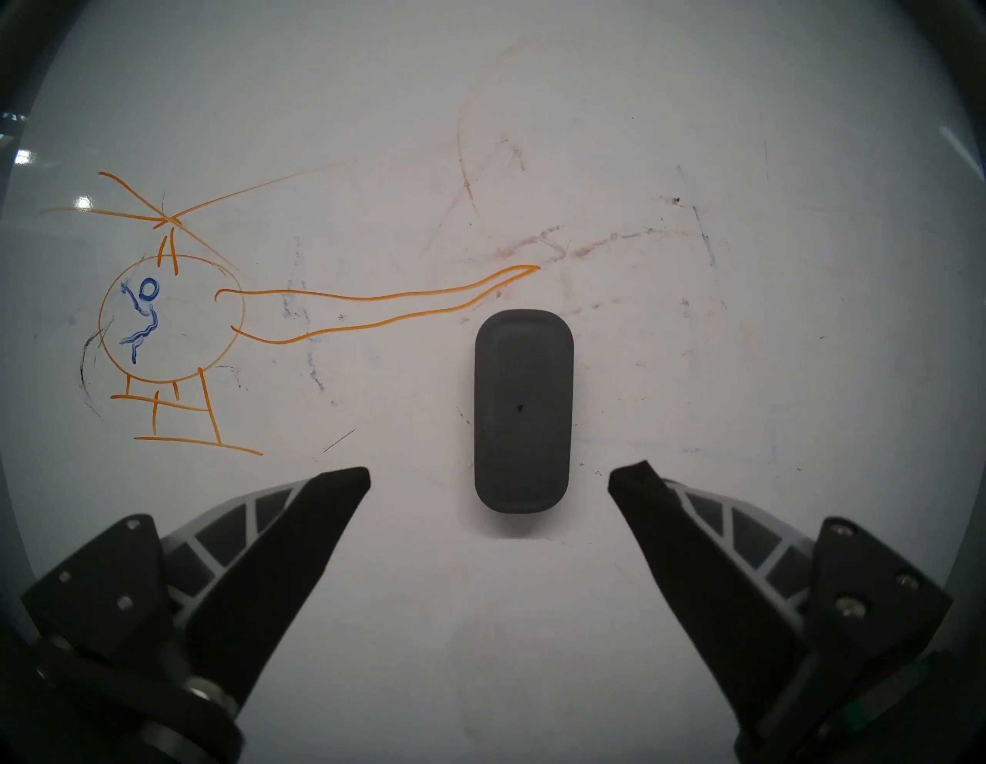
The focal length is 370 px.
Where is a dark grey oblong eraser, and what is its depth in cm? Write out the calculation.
Pixel: (525, 348)
Opposite edges: (520, 513), (525, 309)
Size in pixels = √((525 - 520)² + (513 - 309)²) = 204 px
True size ≈ 12.6 cm
Distance = focal length × true size / size in pixels = 370 × 12.6 / 204 = 22.9 cm
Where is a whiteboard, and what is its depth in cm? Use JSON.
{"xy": [737, 195], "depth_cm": 23.5}
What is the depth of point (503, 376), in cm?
21.9
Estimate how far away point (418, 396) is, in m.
0.243
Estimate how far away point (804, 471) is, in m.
0.261
